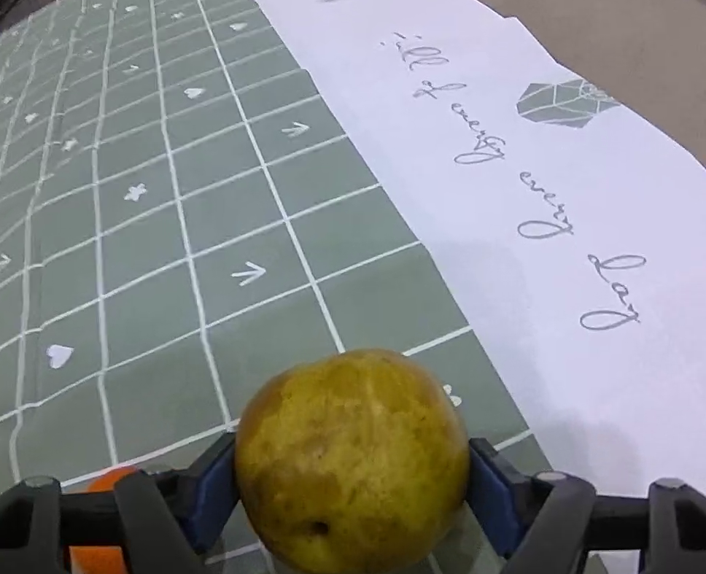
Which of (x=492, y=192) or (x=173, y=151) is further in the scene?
(x=173, y=151)

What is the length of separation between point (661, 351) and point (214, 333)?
176 millimetres

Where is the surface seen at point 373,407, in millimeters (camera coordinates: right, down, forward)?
(4, 25, 114)

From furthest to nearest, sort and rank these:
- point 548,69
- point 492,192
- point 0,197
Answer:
point 0,197, point 548,69, point 492,192

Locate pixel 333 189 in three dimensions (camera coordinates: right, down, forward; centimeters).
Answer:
(-0.9, -4.7, 26.2)

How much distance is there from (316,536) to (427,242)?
14.8 cm

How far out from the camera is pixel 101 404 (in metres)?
0.207

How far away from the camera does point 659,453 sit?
0.157m

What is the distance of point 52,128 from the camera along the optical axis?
0.374 m

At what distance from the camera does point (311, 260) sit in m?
0.236

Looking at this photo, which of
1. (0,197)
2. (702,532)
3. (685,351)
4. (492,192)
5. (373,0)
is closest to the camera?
(702,532)

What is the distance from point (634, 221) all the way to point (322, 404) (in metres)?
0.176

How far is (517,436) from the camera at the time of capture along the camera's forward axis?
17.2 centimetres

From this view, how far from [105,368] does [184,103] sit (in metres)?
0.205

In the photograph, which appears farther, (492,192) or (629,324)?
(492,192)

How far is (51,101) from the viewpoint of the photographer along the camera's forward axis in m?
0.410

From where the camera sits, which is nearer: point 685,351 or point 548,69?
point 685,351

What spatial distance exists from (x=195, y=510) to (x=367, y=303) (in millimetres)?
134

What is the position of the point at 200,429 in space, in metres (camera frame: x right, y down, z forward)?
(-0.057, 0.052, 0.193)

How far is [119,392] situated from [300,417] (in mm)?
128

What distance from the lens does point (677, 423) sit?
0.162 meters

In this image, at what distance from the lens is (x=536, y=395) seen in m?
0.180

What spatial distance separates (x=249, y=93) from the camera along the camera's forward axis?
1.100ft
